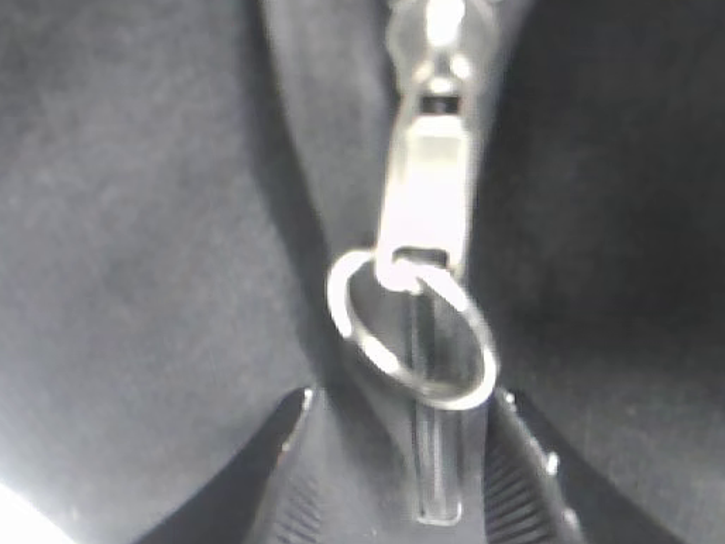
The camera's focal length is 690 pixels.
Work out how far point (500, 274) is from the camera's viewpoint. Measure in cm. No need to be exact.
11 centimetres.
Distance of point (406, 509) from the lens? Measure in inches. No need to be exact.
5 inches.
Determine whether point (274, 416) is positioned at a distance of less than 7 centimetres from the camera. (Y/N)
N.
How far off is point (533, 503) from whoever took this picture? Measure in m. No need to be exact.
0.09 metres.
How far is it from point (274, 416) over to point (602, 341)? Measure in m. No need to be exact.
0.05 metres.
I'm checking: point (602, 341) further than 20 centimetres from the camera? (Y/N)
N.
